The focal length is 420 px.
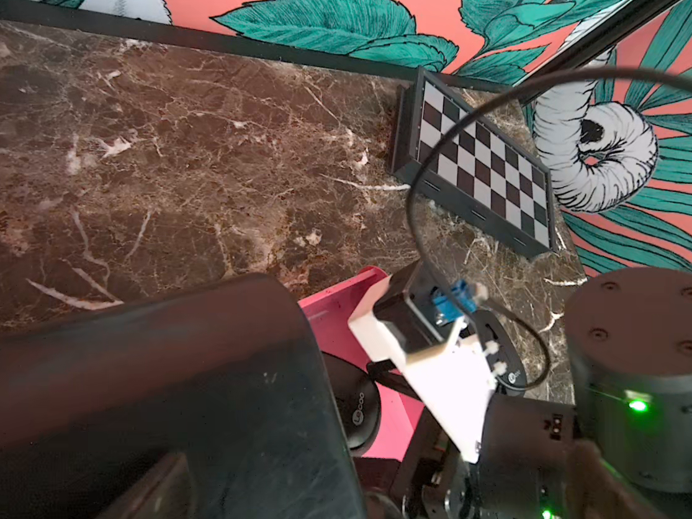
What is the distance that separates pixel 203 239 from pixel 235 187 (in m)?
0.050

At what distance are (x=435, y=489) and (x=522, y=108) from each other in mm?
695

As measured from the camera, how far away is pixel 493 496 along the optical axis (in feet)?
0.647

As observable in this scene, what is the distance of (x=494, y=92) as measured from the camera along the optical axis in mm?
656

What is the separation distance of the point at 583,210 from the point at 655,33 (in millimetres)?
265

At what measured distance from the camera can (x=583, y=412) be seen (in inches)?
5.53

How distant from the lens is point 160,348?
0.375 ft

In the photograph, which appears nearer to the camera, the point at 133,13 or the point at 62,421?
the point at 62,421

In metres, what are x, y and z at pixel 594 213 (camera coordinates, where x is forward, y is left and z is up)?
(0.677, -0.424, 0.073)

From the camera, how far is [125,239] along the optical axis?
290 millimetres

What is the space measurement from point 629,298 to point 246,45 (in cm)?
39.1

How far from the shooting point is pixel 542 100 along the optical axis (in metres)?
0.711

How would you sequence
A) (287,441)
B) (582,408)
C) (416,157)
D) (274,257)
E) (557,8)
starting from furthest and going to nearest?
(557,8) > (416,157) > (274,257) > (582,408) > (287,441)

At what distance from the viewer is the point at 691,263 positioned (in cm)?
57.8

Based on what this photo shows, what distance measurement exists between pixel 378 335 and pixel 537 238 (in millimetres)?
388

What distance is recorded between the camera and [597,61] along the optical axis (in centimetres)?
62.5

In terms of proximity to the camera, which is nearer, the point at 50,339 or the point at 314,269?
the point at 50,339

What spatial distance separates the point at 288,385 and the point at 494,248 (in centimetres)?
43.4

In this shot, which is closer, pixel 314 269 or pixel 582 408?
pixel 582 408

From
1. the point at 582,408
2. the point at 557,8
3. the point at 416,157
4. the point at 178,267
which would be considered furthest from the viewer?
the point at 557,8

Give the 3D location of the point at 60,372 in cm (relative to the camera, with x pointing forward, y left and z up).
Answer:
(10.4, 6.6, -2.4)

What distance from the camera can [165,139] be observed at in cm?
32.2

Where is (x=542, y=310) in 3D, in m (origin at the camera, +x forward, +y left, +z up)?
(0.528, -0.256, -0.061)
